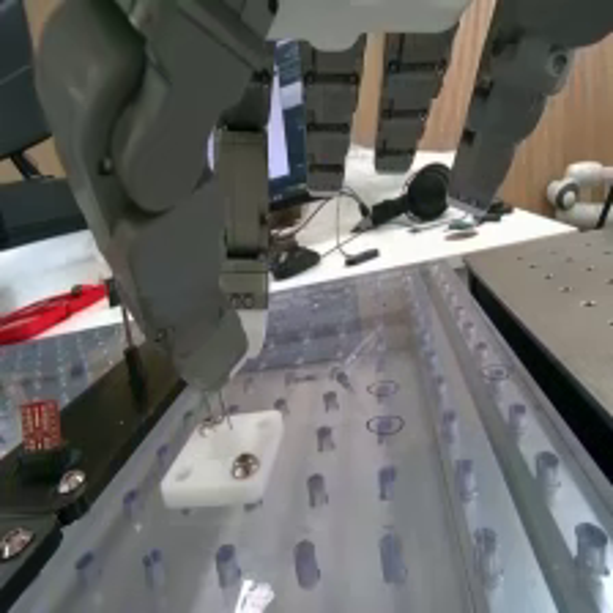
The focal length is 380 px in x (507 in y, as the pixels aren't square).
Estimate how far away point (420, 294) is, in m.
0.279
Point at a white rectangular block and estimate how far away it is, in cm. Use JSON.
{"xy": [192, 480], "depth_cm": 13.9}
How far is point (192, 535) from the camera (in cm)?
12.7
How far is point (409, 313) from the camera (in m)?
0.253
